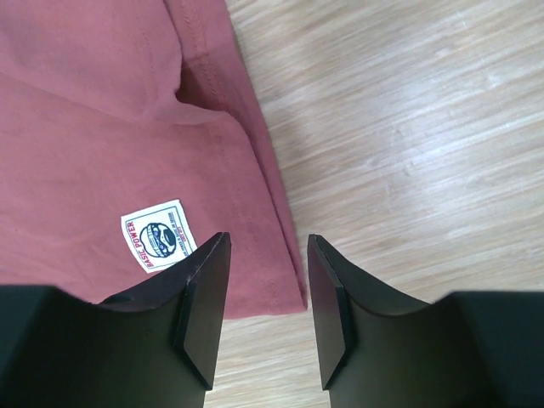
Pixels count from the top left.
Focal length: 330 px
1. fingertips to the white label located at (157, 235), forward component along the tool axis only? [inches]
1.2 inches
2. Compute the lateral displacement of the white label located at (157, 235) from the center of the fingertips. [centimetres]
6.7 centimetres to the left
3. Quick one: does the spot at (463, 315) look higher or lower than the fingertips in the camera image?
Lower
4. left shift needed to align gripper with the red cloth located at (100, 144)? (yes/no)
Yes
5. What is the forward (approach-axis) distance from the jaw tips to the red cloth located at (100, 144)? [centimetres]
6.5 centimetres
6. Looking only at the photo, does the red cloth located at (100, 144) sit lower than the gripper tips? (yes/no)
No
